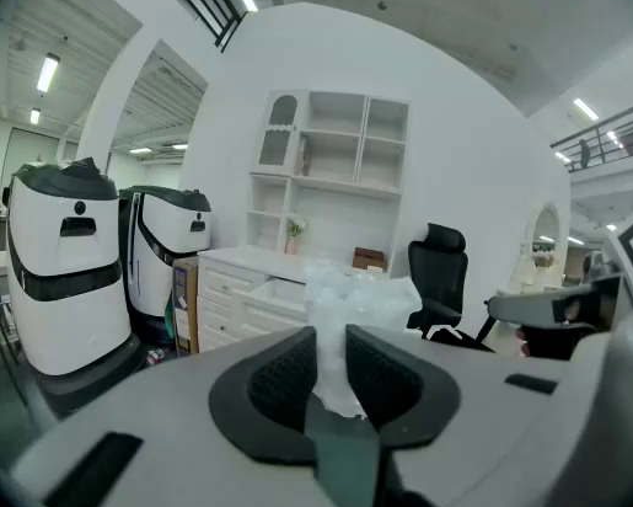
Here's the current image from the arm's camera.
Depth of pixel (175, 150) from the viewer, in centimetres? 344.4
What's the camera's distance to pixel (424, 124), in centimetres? 105.2
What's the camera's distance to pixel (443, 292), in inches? 41.7
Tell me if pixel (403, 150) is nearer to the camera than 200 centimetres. yes
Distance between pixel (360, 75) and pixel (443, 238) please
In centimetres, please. 142.8
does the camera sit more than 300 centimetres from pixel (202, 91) no
